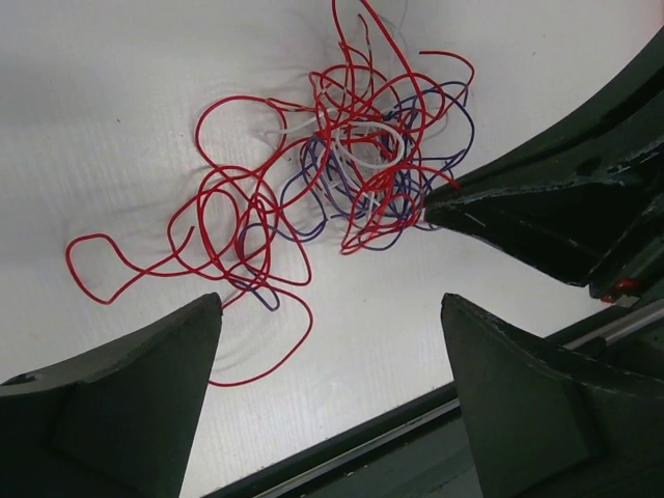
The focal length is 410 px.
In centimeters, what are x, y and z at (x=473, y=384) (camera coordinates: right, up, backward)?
(4.0, -3.7, -11.6)

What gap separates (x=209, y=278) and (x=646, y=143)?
20.8 centimetres

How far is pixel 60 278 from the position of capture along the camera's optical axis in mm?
202

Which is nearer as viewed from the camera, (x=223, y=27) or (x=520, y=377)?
(x=520, y=377)

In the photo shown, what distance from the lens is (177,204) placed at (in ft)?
0.723

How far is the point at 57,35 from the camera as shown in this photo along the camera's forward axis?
0.598 ft

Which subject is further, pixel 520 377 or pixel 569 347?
pixel 569 347

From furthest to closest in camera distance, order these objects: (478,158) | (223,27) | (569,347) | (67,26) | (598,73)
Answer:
1. (569,347)
2. (598,73)
3. (478,158)
4. (223,27)
5. (67,26)

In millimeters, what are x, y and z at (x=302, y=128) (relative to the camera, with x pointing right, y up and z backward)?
(-19, 76, -243)

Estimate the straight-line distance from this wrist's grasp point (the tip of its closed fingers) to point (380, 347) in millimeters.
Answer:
171

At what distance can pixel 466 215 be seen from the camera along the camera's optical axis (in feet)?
0.642

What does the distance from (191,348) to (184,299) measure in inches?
4.86

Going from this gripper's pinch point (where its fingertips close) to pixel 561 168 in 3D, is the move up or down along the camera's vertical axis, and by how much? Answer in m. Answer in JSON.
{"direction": "up", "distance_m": 0.051}

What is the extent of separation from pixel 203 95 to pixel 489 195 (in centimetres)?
15.4

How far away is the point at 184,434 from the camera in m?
0.114

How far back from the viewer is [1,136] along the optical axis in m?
0.181

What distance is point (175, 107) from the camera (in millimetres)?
210

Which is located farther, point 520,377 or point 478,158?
point 478,158

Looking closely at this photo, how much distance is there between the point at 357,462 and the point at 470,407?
0.241 m

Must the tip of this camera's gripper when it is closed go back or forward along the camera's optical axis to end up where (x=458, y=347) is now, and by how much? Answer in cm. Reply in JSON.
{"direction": "back", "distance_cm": 2.0}

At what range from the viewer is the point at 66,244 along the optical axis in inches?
7.91

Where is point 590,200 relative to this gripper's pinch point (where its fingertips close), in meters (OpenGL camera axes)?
(0.103, 0.039, -0.010)

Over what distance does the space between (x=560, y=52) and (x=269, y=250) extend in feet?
0.957

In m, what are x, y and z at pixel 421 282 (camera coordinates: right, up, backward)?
(0.067, -0.021, -0.313)

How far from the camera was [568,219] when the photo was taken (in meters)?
0.170

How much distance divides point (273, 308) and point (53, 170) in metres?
0.139

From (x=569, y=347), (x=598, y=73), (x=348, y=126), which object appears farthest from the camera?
(x=569, y=347)
